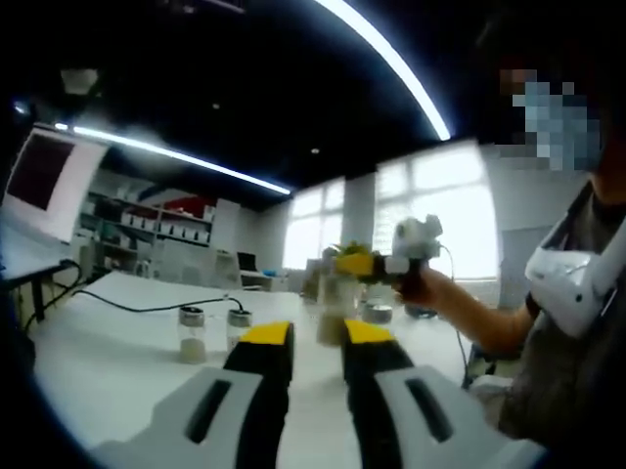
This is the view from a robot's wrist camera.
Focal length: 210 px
Query: Guess how far the spot at (434, 204) is from the lens. Answer in feet.
Result: 7.6 ft
Query: Using depth, how far is the spot at (339, 298) from the spot at (283, 210) (feet)?
Result: 16.2 ft
Query: is the camera less than 0.2 ft away from the spot at (370, 337)
Write 1 for yes and 0 for no.
Result: 0
